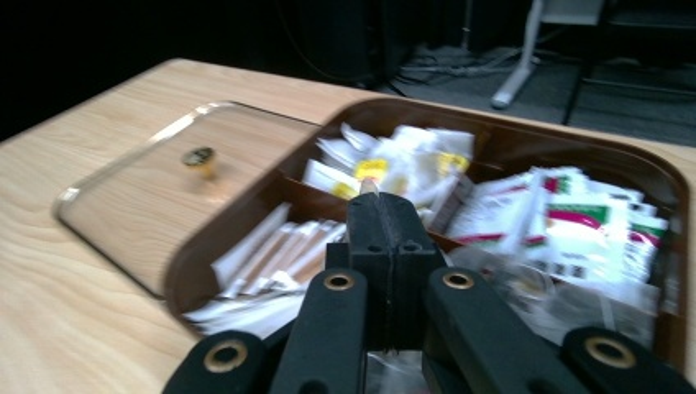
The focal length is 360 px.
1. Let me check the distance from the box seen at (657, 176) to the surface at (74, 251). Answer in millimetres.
That's roughly 473 mm.
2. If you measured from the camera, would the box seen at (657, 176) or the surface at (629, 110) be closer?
The box seen at (657, 176).
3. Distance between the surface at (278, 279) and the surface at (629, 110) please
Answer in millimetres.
Somewhere around 1793 mm.
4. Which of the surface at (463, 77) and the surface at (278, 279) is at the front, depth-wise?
I'd say the surface at (278, 279).
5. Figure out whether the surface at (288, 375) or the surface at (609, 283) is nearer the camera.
The surface at (288, 375), I think.
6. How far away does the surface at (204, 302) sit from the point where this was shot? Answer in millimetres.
It's about 225 mm away.
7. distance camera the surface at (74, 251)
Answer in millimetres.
I'd estimate 328 mm.
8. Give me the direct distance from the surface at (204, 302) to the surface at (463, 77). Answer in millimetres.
1959 mm
